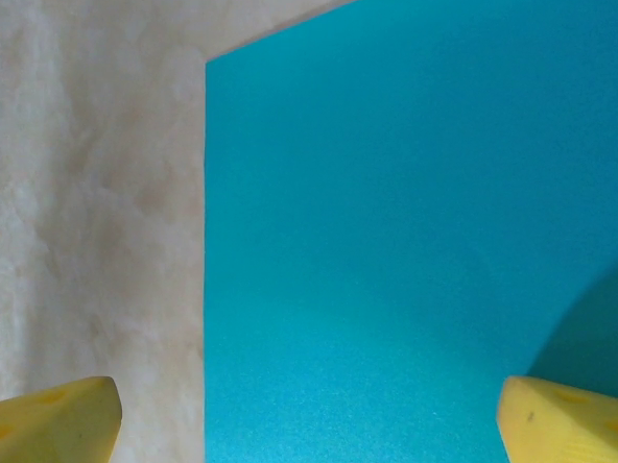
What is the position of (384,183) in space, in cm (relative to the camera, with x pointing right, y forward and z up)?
(2.1, 11.5, 1.3)

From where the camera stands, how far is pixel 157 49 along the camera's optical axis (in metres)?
0.186

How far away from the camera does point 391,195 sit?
11.4 centimetres

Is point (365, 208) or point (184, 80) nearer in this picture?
point (365, 208)

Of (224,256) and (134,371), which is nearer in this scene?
(224,256)

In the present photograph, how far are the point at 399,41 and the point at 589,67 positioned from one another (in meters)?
0.047

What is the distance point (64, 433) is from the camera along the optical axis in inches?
2.88

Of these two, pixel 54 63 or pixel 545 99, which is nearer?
pixel 545 99

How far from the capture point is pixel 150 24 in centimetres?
19.0

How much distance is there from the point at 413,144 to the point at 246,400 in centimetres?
10.6

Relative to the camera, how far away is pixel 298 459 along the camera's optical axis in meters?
0.133

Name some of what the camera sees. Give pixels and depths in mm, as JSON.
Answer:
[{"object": "sheet", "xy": [395, 198], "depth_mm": 113}]

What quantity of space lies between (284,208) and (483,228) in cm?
6.4

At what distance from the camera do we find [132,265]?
19.8cm

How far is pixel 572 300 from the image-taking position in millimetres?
87

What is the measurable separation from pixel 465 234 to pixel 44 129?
0.907 feet

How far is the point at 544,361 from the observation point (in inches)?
3.52

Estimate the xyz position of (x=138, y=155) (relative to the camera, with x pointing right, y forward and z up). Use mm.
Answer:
(-81, 196, 36)
